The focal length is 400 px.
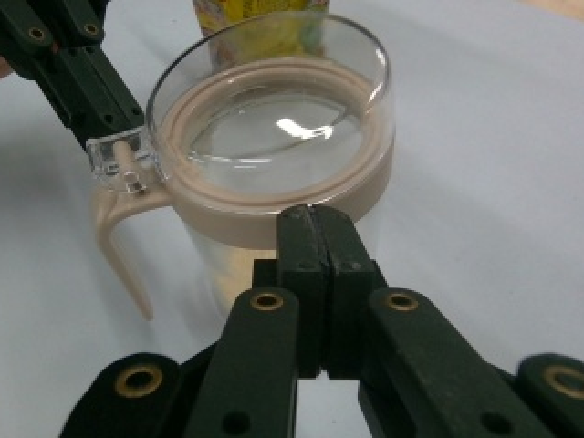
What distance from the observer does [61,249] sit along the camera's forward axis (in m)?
0.227

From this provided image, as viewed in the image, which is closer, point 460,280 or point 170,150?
point 170,150

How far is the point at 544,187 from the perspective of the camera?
0.222 meters

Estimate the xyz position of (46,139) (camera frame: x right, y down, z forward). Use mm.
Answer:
(-189, -61, 298)

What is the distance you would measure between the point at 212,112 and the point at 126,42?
0.321 meters

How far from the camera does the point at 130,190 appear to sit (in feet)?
0.439

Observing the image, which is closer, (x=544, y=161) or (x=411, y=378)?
(x=411, y=378)

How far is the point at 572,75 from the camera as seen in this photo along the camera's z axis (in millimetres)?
284

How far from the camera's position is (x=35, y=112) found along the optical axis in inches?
12.71

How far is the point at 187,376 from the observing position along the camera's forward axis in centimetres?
5.8

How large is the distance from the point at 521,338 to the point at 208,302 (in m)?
0.141

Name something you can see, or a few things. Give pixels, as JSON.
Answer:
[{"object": "jar", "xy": [276, 145]}]

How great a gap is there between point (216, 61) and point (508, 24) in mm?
303

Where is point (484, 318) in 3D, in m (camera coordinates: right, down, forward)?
(0.085, 0.044, 0.178)

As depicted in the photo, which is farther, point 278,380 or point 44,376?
point 44,376

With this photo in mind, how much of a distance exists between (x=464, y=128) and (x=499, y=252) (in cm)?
9.8

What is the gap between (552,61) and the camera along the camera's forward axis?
0.979 feet

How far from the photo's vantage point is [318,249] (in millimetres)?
85
